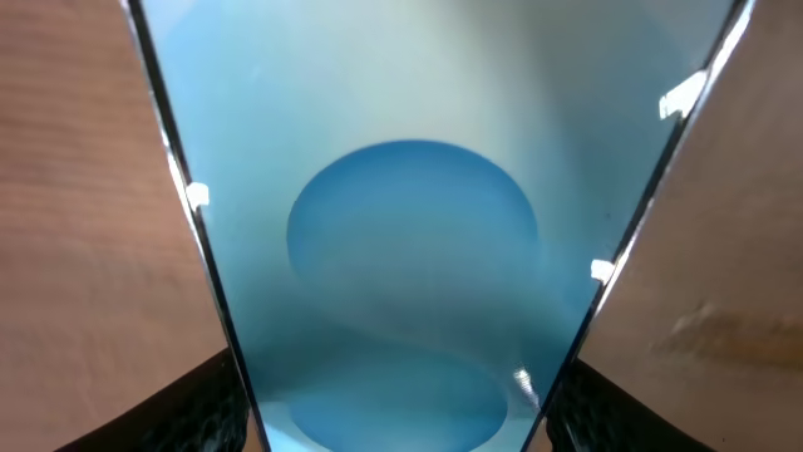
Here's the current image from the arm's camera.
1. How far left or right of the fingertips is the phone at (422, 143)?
0.004 metres to the right
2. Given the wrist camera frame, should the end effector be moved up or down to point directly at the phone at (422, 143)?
Up
